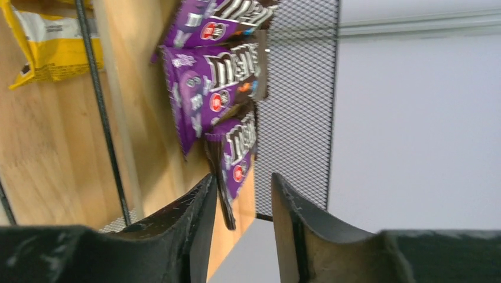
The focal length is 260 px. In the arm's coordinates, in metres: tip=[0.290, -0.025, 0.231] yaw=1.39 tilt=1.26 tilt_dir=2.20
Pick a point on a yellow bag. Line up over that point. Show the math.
Yellow bag: pixel (47, 35)
Where the gripper would land: (179, 170)
Offset right in the picture ≈ -0.013 m
Offset up in the picture ≈ 0.097 m
Picture right, in the arm's axes = (cos(yaw), sin(yaw)) = (cos(1.39), sin(1.39)) = (0.180, 0.984)
Picture up, in the arm's axes = (-sin(yaw), cos(yaw)) = (-0.984, 0.180)
Move = offset right × picture right + offset up × picture up = -0.013 × (0.180, 0.984) + 0.097 × (-0.984, 0.180) = (-0.098, 0.005) m
Goal = tip + move = (0.290, -0.025) + (-0.098, 0.005) = (0.192, -0.020) m
Distance to move = √((-0.098)² + 0.005²) = 0.098 m
Already lined up (within 0.02 m)? 0.098 ≥ 0.02, so no
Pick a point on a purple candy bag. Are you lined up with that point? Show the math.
Purple candy bag: pixel (232, 138)
Where the gripper would land: (179, 170)
Offset right in the picture ≈ 0.020 m
Offset up in the picture ≈ 0.021 m
Picture right, in the arm's axes = (cos(yaw), sin(yaw)) = (cos(1.39), sin(1.39)) = (0.180, 0.984)
Picture up, in the arm's axes = (-sin(yaw), cos(yaw)) = (-0.984, 0.180)
Move = offset right × picture right + offset up × picture up = 0.020 × (0.180, 0.984) + 0.021 × (-0.984, 0.180) = (-0.017, 0.023) m
Goal = tip + move = (0.290, -0.025) + (-0.017, 0.023) = (0.273, -0.002) m
Distance to move = √((-0.017)² + 0.023²) = 0.029 m
Lined up (within 0.02 m)? 0.029 ≥ 0.02, so no
